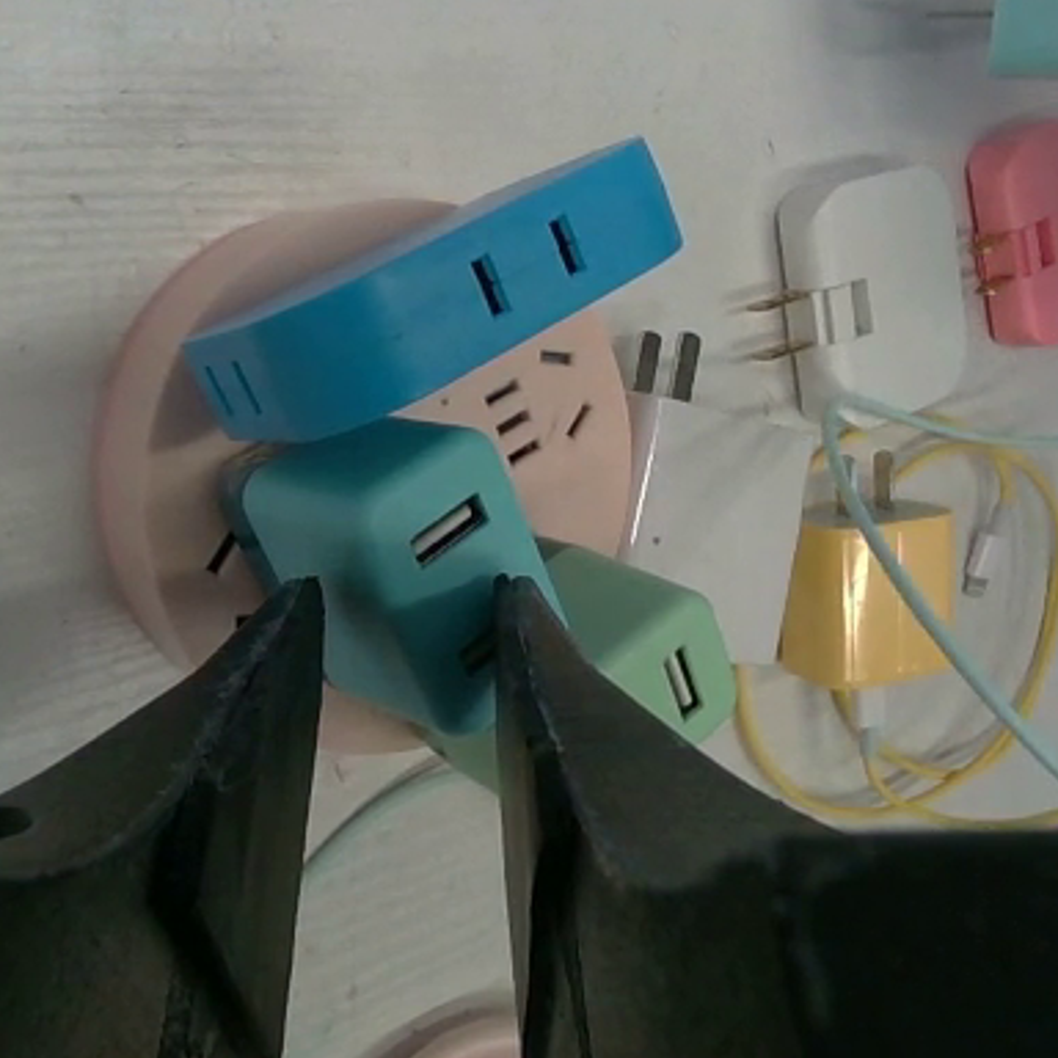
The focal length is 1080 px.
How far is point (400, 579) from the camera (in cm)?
13.8
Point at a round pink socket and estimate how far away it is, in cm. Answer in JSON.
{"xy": [549, 403], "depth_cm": 20.6}
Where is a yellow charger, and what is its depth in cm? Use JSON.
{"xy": [849, 632], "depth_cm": 26.4}
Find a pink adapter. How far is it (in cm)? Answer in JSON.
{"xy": [1051, 265], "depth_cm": 31.8}
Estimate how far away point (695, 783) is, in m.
0.081
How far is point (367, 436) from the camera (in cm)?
15.3
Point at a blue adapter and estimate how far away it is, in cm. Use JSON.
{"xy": [389, 326], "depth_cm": 12.2}
